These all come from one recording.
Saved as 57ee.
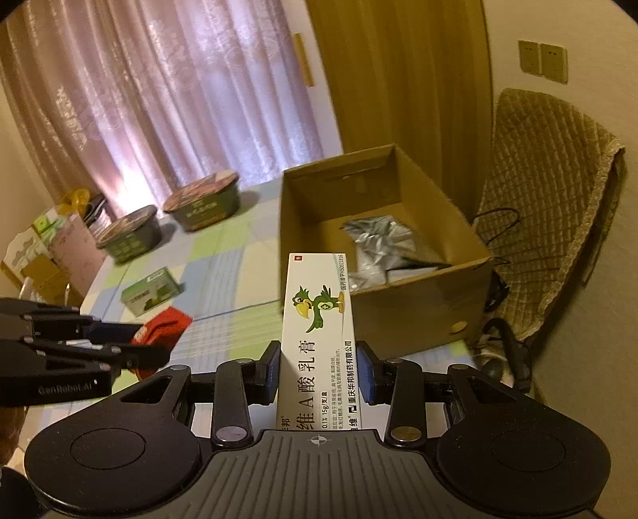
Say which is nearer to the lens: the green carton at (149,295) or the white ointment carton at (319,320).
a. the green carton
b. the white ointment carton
b
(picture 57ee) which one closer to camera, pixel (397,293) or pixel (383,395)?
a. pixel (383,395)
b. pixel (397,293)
a
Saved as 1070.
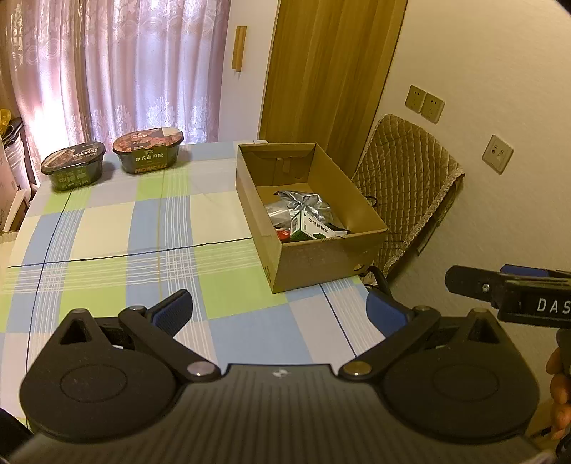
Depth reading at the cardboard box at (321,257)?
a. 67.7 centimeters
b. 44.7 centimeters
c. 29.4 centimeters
b
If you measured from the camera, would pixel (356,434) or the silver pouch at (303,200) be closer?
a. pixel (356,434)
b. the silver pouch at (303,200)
a
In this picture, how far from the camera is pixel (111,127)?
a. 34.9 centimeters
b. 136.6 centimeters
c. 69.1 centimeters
b
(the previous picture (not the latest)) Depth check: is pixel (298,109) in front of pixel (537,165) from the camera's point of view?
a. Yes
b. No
b
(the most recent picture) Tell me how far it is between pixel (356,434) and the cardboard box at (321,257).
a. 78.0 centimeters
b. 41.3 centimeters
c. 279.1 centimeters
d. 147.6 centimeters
b
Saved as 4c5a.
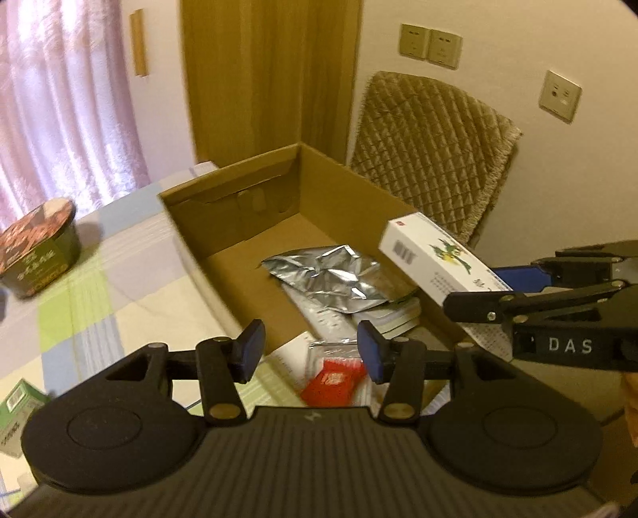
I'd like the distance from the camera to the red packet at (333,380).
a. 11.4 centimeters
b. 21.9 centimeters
b
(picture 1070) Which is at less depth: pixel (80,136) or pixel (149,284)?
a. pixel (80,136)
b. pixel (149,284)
b
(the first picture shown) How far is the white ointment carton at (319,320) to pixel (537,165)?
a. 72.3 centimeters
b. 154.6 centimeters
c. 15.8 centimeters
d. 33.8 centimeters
a
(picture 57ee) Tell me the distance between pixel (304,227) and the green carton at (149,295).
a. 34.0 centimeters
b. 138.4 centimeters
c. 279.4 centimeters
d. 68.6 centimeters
a
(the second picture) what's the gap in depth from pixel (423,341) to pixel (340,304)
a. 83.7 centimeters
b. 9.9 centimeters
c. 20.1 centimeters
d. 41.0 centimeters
d
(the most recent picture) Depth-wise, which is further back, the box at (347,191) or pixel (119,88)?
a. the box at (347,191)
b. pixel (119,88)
b
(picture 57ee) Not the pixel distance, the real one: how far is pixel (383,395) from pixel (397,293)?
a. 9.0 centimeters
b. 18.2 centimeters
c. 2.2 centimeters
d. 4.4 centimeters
b
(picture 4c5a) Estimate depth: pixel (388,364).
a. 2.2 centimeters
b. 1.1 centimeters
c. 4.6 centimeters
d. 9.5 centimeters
d
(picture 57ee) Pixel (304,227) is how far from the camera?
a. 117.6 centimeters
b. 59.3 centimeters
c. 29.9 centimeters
b
